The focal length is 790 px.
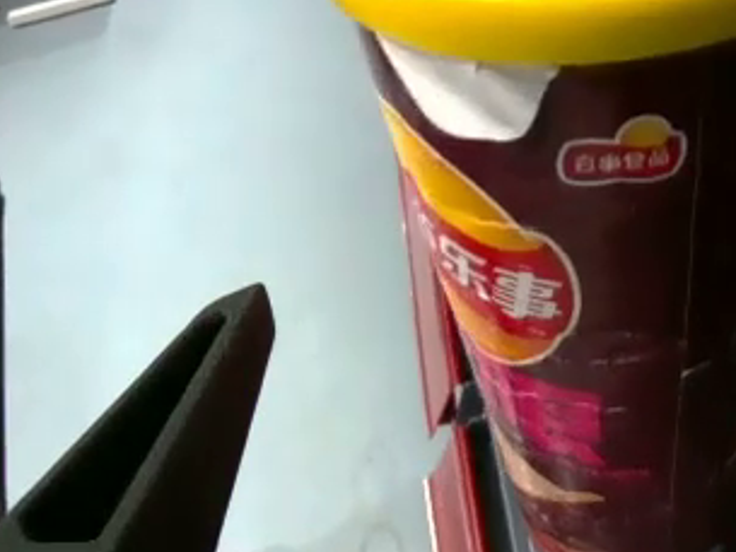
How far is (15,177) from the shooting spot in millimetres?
2076

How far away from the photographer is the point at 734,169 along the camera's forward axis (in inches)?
3.42

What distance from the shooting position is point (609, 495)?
148mm

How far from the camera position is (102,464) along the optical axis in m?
0.094

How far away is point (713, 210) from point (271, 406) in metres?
1.343

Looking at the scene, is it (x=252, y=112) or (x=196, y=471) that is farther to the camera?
(x=252, y=112)

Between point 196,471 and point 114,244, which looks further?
point 114,244

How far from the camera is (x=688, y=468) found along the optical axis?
0.460 feet

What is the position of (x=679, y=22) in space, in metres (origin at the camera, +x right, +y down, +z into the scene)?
(0.028, -0.023, 0.069)

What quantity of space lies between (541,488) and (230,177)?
1698 mm

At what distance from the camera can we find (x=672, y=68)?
0.075m

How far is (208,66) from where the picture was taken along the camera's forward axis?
6.916 ft

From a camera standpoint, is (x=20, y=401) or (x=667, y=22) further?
(x=20, y=401)

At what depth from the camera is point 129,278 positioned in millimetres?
1713

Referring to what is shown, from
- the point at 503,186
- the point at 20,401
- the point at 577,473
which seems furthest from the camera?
the point at 20,401

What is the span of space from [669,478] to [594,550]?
4.1 cm

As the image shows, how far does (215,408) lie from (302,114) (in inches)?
70.81

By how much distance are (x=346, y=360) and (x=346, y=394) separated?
0.068 m

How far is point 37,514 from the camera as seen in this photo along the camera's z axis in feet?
0.285

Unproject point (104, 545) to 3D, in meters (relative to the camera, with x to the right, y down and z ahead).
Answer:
(-0.025, 0.027, 0.081)

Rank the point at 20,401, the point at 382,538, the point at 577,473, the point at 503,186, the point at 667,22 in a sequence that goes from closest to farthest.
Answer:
the point at 667,22
the point at 503,186
the point at 577,473
the point at 382,538
the point at 20,401

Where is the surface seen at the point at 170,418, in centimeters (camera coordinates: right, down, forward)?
(-2.3, 1.7, 10.0)

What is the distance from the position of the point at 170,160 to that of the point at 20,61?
785 mm
